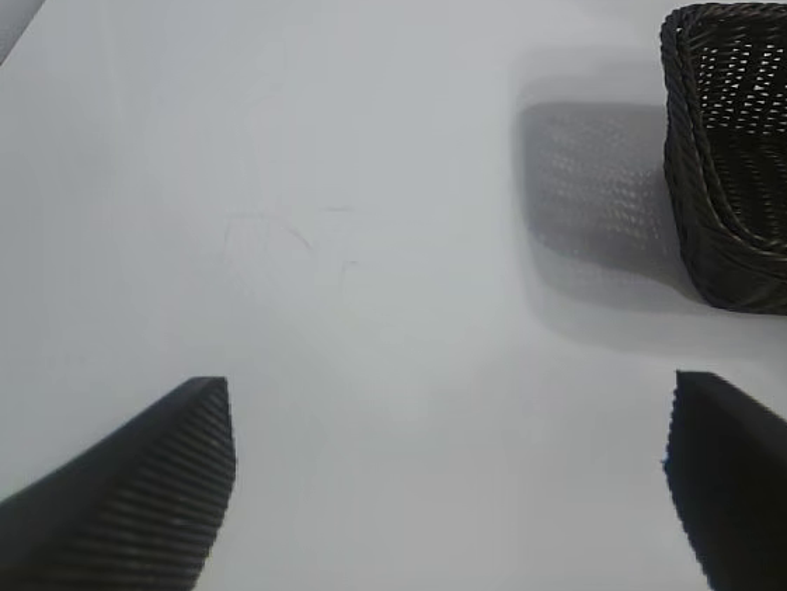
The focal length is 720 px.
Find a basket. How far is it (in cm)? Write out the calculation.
Location: (783, 90)
Edges: (779, 4), (779, 313)
Span in pixels = 313 - 4 = 309 px
True span: about 19.2 cm
Distance = focal length * true span / span in pixels = 720 * 19.2 / 309 = 44.7 cm
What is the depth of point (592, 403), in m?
0.387
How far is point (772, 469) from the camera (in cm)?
9.9
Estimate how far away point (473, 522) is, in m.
0.344
